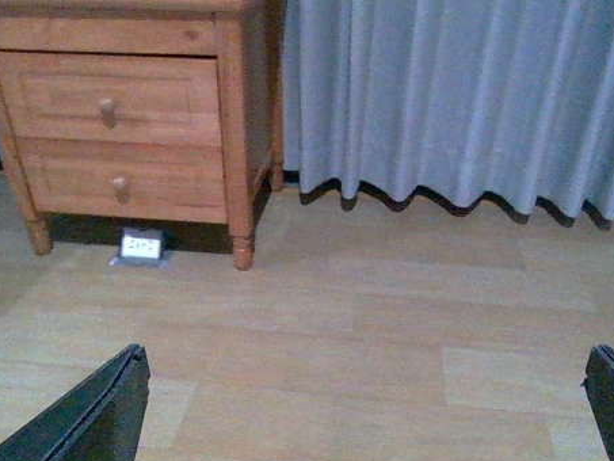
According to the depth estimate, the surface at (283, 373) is 83.1 cm from the camera.
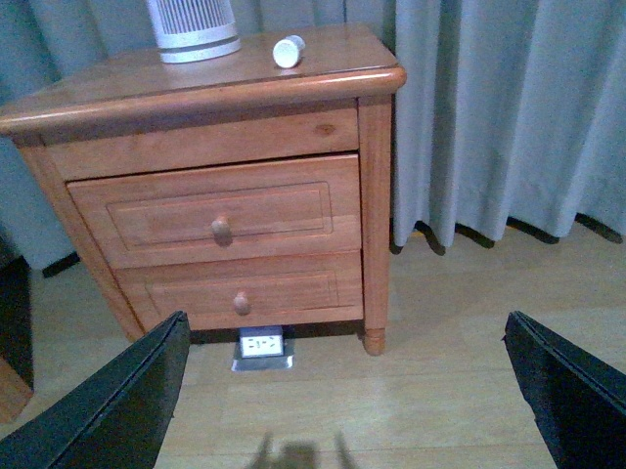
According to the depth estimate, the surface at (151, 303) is 63.8 cm from the camera.
